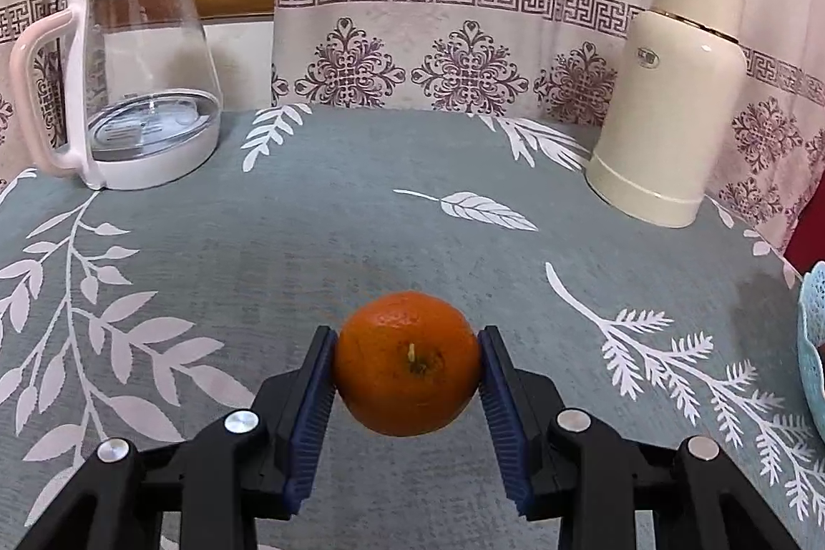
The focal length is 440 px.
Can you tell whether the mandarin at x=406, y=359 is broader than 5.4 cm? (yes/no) no
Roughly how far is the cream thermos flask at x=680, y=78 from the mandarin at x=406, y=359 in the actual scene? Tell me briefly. Roughly 34.0 cm.
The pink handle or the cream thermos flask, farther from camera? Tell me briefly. The cream thermos flask is further away.
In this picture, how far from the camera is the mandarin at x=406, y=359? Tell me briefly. 10.0 cm.
